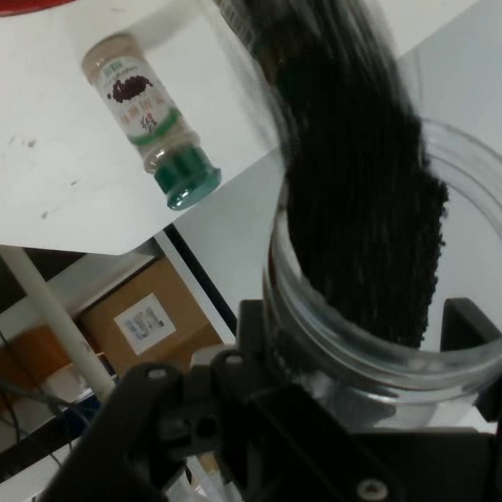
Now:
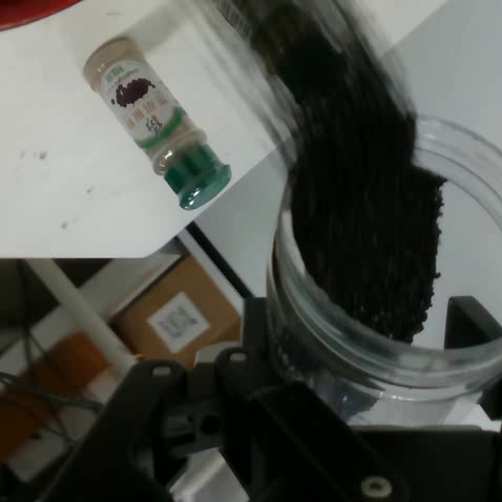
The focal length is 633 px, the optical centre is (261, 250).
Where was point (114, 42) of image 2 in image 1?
[115, 38]
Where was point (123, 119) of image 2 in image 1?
[118, 114]
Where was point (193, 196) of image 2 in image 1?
[182, 197]
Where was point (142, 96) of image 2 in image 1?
[139, 93]
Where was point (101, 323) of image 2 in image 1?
[67, 319]
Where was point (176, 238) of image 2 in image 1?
[153, 239]
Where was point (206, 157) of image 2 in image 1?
[198, 159]
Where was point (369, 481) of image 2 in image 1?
[365, 484]
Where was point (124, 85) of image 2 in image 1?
[122, 81]
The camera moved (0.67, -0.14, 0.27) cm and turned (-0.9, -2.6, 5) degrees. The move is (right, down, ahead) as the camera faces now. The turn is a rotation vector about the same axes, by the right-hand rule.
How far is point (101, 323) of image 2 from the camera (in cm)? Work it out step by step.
Match in image 1: (67, 319)
Lens distortion: small
With the camera's turn undone = (67, 319) rotated by (0.9, 2.6, -5) degrees = (104, 323)
Shift in x = 104 - 101 = 3 px, too small to triangulate
Depth by eye ≈ 119.1 cm
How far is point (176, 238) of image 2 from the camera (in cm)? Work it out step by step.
Match in image 1: (153, 239)
Lens distortion: small
With the camera's turn undone = (153, 239) rotated by (0.9, 2.6, -5) degrees = (181, 237)
Shift in x = 181 - 176 = 5 px, too small to triangulate
Depth by eye ≈ 131.9 cm
